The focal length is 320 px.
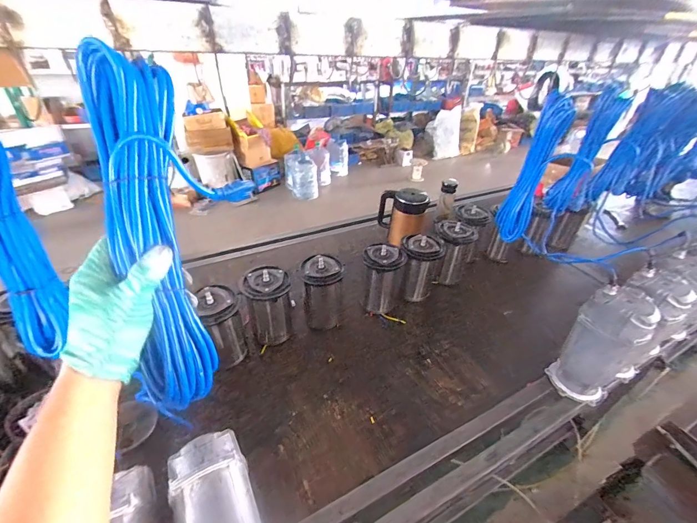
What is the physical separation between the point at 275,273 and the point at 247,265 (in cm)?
40.5

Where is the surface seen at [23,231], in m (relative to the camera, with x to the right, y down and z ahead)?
(-0.436, -0.041, 0.435)

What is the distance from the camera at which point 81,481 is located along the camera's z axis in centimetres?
26.5

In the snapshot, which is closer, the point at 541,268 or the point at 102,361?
the point at 102,361

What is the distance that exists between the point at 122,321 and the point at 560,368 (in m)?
0.981

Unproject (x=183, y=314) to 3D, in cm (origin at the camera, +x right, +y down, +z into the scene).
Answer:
(-17.5, 5.6, 34.6)

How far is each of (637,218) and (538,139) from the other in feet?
4.081

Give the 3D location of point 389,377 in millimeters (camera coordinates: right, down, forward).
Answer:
(113, 317, 883)

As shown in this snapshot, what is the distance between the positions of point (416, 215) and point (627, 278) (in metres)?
0.707

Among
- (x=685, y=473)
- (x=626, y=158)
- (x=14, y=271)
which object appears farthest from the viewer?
(x=626, y=158)

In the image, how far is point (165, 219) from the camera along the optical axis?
337 millimetres

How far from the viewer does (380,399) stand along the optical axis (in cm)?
84.7

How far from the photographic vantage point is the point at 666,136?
1038 millimetres

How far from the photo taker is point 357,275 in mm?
1486

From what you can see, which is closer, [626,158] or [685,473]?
[685,473]

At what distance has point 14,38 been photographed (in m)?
0.366

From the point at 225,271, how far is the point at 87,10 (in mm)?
914

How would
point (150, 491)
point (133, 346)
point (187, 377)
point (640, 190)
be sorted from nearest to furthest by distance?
point (133, 346)
point (187, 377)
point (150, 491)
point (640, 190)

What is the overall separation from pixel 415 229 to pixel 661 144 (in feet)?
2.725

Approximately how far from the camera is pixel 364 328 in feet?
3.410

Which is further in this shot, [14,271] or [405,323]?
[405,323]

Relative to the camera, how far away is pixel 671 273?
0.822 meters

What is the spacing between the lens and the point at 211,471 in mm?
569
